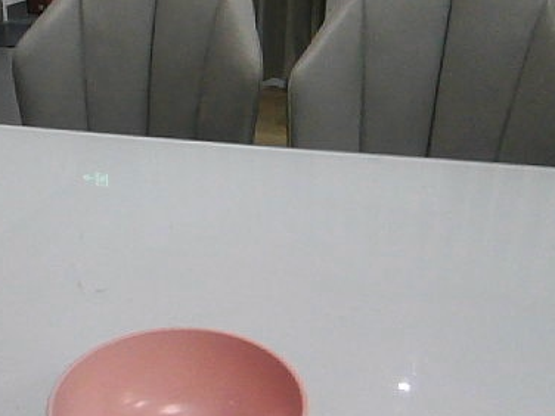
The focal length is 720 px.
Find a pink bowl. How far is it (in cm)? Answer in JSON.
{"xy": [177, 384], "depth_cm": 43.5}
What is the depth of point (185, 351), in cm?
43.4
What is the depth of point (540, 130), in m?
1.154
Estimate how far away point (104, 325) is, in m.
0.554
